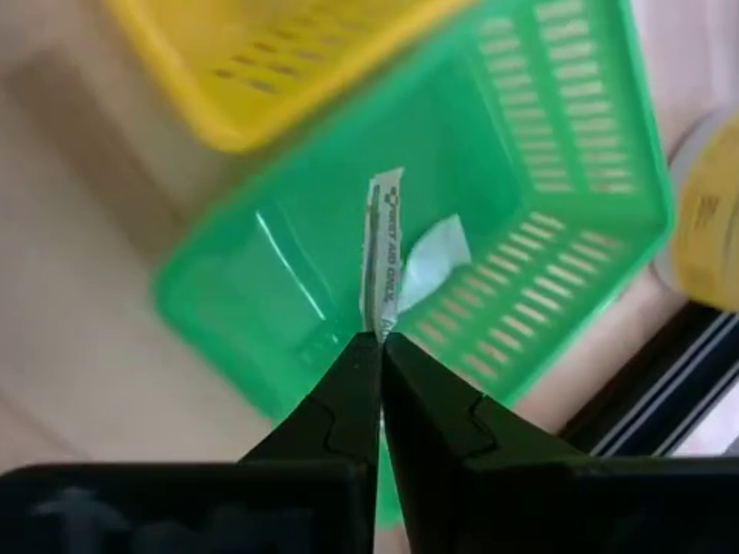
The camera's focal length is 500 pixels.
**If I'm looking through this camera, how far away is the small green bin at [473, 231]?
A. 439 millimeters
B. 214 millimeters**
B

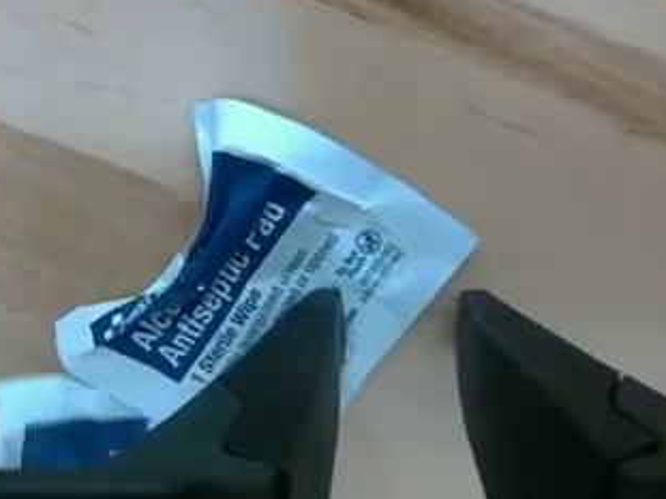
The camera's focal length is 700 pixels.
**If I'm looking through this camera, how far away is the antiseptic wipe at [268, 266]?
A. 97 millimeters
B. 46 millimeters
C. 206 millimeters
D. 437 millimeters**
A

